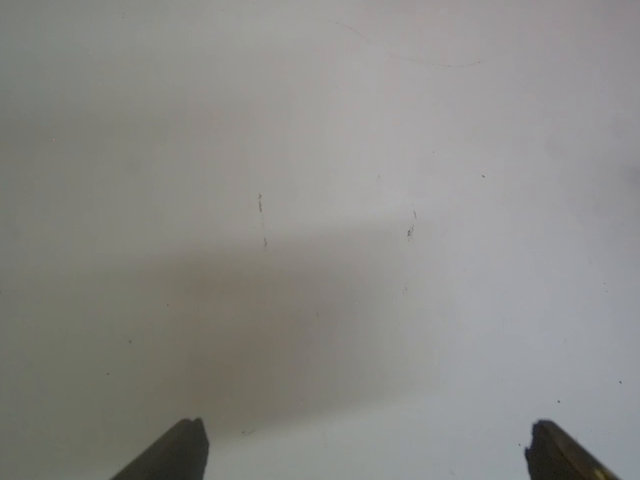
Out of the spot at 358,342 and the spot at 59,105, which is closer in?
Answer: The spot at 358,342.
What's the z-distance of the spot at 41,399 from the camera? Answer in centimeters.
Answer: 18.2 cm.
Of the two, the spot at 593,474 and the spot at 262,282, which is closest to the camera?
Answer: The spot at 593,474.
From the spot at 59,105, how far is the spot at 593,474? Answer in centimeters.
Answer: 31.5 cm.
